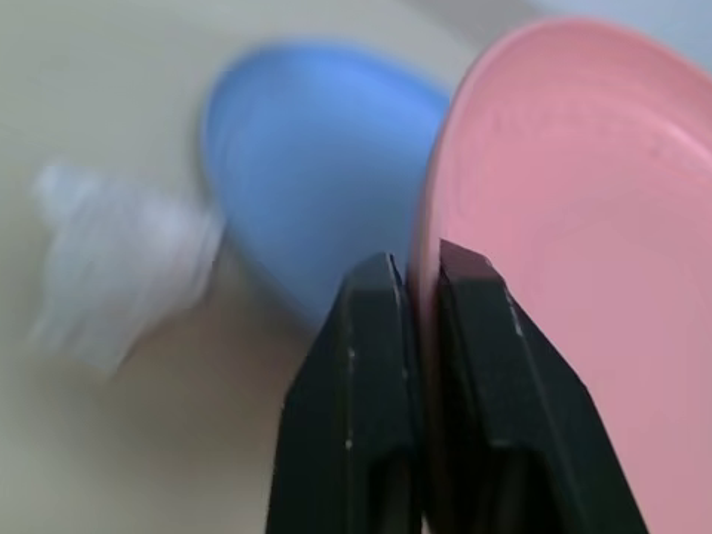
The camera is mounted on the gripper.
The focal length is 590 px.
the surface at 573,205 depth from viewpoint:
158 mm.
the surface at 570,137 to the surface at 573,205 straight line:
23 mm.
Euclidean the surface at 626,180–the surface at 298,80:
176 mm.
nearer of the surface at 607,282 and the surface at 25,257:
The surface at 607,282.
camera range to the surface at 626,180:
180 mm.
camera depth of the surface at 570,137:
168 mm.
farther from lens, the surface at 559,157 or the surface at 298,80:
The surface at 298,80.
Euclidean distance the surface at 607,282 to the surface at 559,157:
37 mm.
